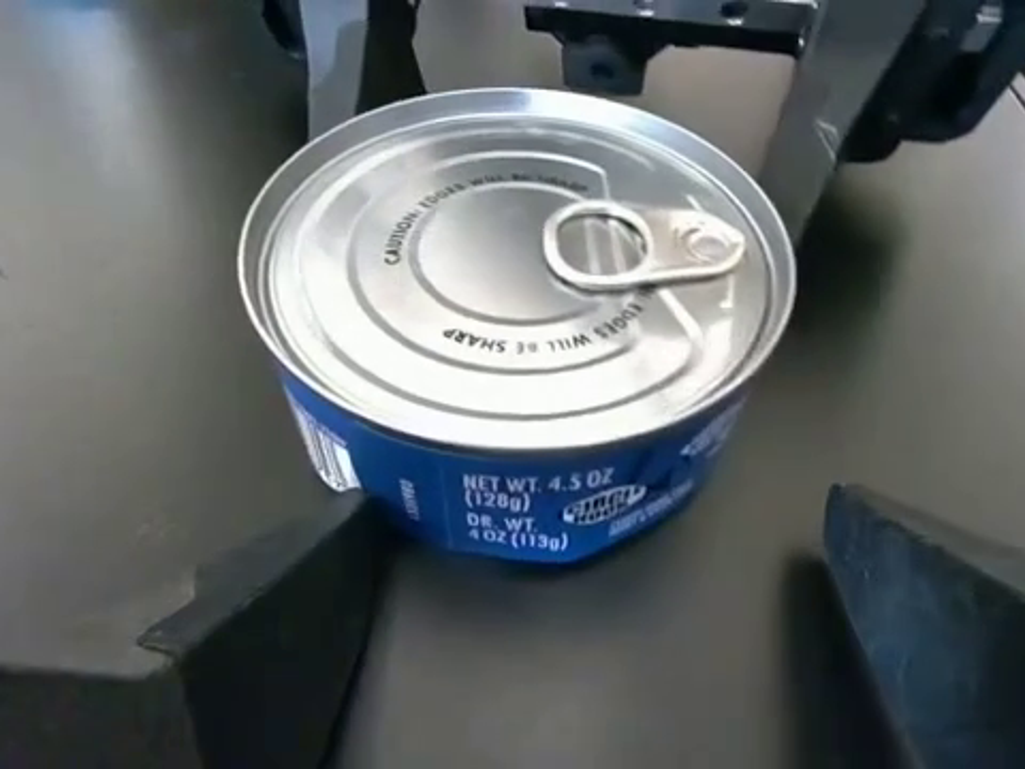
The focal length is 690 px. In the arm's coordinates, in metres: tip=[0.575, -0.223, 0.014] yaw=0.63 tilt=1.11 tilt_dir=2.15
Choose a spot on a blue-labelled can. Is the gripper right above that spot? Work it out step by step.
Blue-labelled can: pixel (522, 321)
Spot straight below the gripper: (608, 511)
Offset right in the picture ≈ -0.016 m
Offset up in the picture ≈ 0.010 m
Picture right, in the arm's axes = (cos(yaw), sin(yaw)) = (cos(0.63), sin(0.63)) = (0.808, 0.589)
Picture up, in the arm's axes = (-sin(yaw), cos(yaw)) = (-0.589, 0.808)
Move = offset right · picture right + offset up · picture up = -0.016 · (0.808, 0.589) + 0.010 · (-0.589, 0.808) = (-0.019, -0.001) m
New position = tip + move = (0.575, -0.223) + (-0.019, -0.001) = (0.556, -0.224) m
Length of the move = √((-0.019)² + (-0.001)²) = 0.019 m
Lined up (within 0.02 m)? 0.019 < 0.02, so yes
